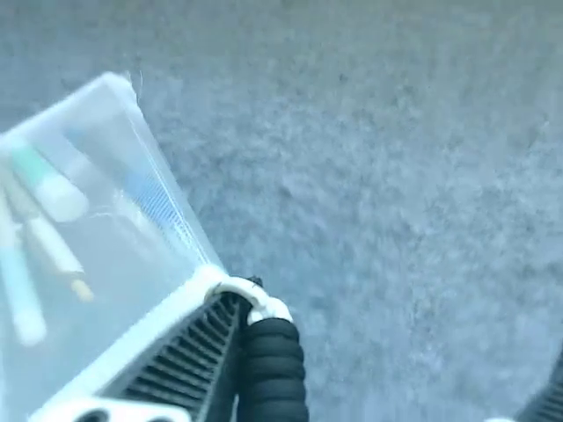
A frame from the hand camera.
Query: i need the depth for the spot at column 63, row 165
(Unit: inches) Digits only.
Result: 10.3
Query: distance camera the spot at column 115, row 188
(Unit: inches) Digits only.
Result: 9.9
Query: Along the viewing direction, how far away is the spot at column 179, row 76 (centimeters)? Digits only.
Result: 29.9
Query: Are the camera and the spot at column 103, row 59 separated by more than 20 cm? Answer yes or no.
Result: yes
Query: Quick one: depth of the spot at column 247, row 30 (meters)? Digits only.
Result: 0.322
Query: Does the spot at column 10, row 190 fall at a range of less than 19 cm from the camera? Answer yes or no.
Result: no
